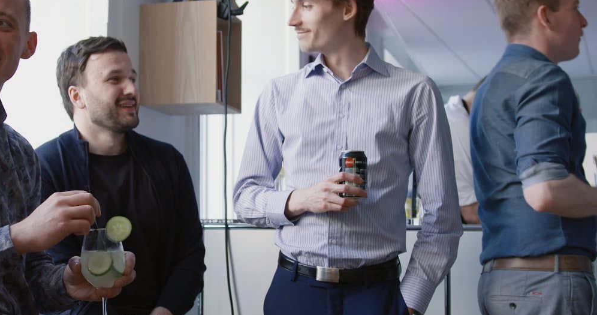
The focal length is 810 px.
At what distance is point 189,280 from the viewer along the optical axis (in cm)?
226

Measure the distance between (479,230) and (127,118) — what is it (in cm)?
112

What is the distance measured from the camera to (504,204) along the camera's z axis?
2.08 meters

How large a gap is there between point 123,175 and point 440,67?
29.4ft

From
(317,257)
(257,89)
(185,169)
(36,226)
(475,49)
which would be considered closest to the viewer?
(36,226)

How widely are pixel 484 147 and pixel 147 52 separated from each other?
4.73 ft

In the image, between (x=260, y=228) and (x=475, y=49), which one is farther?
(x=475, y=49)

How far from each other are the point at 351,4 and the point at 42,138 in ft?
4.34

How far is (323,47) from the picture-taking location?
2.11 m

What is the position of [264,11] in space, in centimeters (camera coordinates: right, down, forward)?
(-25, -106, 583)

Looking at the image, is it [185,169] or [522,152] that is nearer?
[522,152]

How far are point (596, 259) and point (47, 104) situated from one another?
187cm

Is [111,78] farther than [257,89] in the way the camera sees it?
No

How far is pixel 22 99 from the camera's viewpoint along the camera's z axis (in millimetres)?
2846

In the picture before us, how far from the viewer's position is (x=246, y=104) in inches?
237

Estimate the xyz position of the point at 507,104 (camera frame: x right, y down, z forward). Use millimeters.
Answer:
(514, -132, 2045)

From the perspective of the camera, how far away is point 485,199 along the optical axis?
214cm

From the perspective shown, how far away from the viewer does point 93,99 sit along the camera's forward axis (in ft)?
7.52

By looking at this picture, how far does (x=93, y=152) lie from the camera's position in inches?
92.0

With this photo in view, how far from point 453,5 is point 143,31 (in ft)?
16.8

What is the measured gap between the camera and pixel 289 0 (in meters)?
5.96

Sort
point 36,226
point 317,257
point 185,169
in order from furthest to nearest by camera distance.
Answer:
point 185,169 > point 317,257 > point 36,226

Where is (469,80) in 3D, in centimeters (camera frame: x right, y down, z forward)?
(246, -112, 1195)
